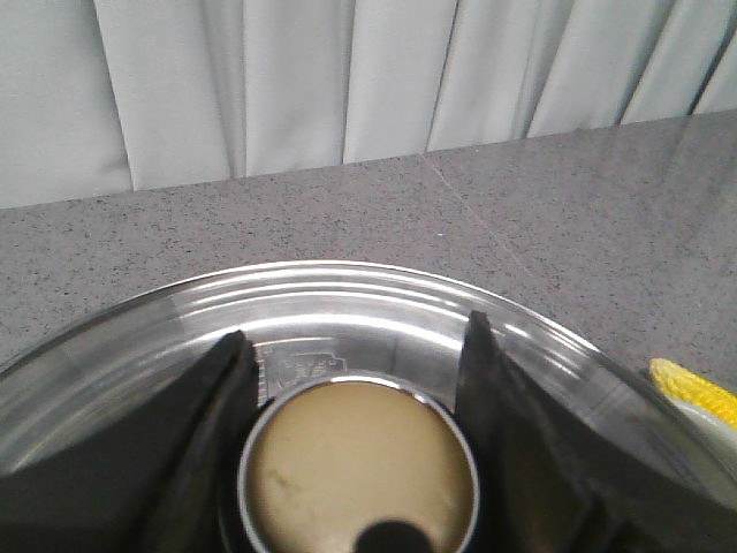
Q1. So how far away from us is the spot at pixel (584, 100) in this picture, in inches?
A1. Roughly 24.8 in from the viewpoint.

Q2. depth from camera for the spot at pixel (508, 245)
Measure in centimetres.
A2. About 47.3 cm from the camera.

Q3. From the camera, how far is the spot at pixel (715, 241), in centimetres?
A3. It's 50.9 cm away.

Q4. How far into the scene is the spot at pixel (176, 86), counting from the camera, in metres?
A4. About 0.431 m.

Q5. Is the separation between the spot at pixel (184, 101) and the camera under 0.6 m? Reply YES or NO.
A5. YES

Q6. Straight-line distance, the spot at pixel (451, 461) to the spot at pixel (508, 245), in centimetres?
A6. Close to 39.2 cm.

